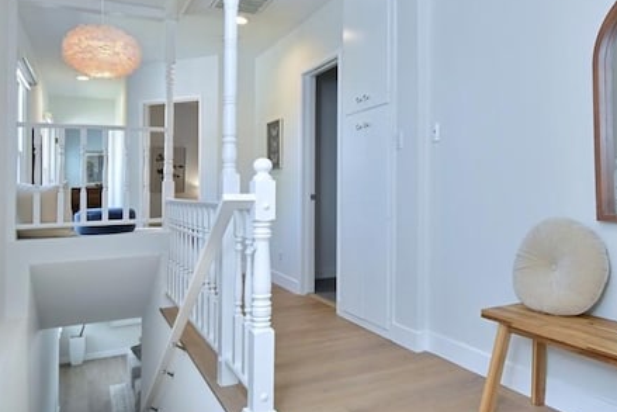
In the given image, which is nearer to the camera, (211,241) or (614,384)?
(614,384)

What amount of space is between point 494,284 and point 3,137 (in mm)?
3555

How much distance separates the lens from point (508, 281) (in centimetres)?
242

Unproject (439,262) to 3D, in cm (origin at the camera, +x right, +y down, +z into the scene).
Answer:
(79, 34, 287)

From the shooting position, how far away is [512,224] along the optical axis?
240 centimetres

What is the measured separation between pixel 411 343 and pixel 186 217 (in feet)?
5.55

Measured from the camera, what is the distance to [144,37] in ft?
18.9

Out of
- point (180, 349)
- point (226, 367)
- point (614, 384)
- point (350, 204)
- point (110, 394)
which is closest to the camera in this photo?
point (614, 384)

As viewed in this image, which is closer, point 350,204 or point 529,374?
point 529,374

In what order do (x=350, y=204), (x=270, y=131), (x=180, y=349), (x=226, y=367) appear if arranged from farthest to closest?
(x=270, y=131)
(x=350, y=204)
(x=180, y=349)
(x=226, y=367)

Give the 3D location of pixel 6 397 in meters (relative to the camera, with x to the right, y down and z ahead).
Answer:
(-1.73, 1.09, 2.71)

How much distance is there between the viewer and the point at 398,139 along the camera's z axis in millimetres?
3100

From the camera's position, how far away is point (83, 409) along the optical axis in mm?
6848

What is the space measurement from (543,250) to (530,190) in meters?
0.34

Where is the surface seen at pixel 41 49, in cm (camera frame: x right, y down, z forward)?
(-351, -205, 605)

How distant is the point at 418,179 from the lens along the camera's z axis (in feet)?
9.66

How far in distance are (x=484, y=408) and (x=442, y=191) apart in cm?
123

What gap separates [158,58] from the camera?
21.7ft

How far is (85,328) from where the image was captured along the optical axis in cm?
904

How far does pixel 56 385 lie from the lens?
673cm

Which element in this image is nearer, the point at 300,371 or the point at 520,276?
the point at 520,276

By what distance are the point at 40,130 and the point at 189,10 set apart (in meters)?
1.71

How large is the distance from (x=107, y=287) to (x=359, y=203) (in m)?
2.50
